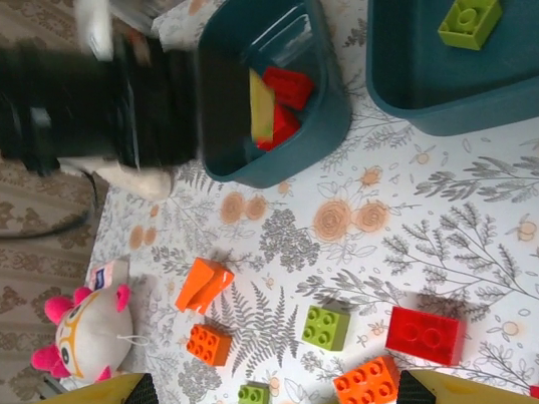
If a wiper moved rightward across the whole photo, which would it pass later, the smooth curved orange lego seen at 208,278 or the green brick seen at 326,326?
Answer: the green brick
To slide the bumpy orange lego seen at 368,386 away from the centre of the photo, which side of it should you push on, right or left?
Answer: left
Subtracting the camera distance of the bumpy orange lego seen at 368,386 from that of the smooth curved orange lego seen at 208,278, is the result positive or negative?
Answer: positive
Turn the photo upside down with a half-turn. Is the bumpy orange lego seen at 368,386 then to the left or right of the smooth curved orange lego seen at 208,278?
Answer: left
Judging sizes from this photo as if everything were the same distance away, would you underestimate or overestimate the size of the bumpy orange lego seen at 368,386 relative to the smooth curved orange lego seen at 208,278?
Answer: overestimate
